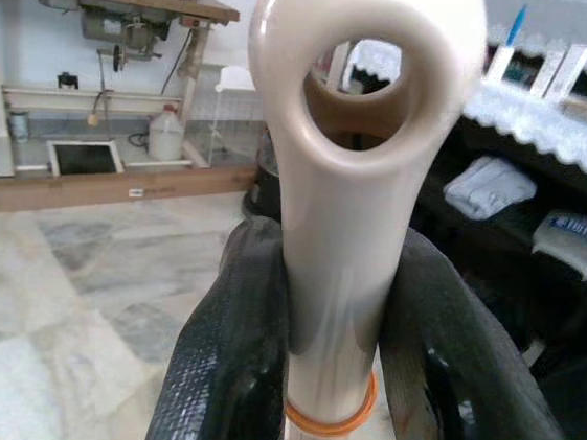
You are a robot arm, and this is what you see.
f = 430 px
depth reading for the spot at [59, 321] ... 103 cm.
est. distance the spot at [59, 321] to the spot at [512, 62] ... 141 cm.
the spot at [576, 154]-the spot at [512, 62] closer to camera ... The spot at [576, 154].
